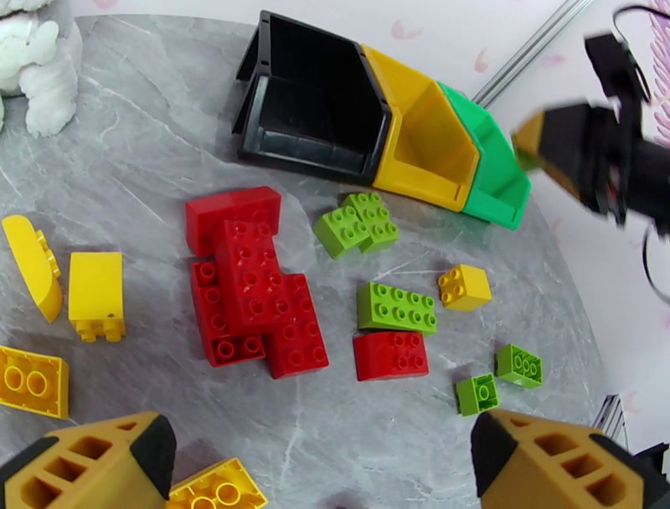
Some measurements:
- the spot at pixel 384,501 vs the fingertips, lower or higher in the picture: lower
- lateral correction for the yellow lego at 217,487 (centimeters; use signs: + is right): -6
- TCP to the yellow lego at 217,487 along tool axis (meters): 0.02
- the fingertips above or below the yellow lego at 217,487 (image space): above
